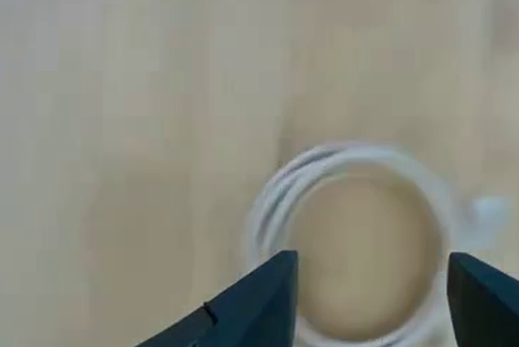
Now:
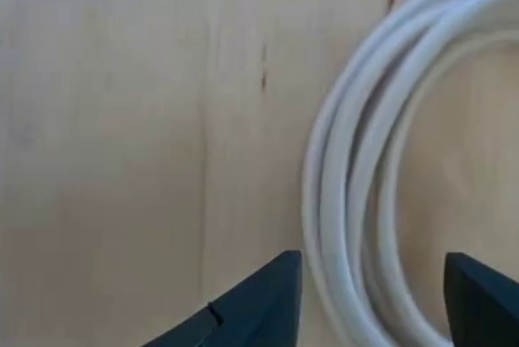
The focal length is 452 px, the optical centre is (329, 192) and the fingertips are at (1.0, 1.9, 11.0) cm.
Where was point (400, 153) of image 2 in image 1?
[289, 233]
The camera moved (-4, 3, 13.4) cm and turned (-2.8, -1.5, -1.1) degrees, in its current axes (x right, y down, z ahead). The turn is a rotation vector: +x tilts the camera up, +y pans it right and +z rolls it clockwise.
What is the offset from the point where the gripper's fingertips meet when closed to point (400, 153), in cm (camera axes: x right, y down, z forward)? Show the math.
In image 1: (289, 233)
Lens distortion: small
Without the rotation = (289, 233) rotated by (2.8, 1.5, 1.1) degrees = (300, 210)
Disparity in x = 300 - 400 = -100 px
Pixels from centre = 300 - 329 = -29 px
Depth = (focal length · move right - pixels from centre · move ahead) / disparity = (452 · (-4) - (-29) · 13.4) / (-100) = (-1808 - (-388.6)) / (-100) = -1419.4 / (-100) = 14.2 cm
Right of the camera = (x - centre x) · depth / focal length = (400 - 329) · 14.2 / 452 = 2.2 cm
Down from the camera = (y - centre y) · depth / focal length = (153 - 192) · 14.2 / 452 = -1.2 cm
Offset = (right, down, depth) - fingertips = (2.2, -1.2, 14.2) - (1.0, 1.9, 11.0) = (1.2, -3.1, 3.2) cm
Between the fingers? no
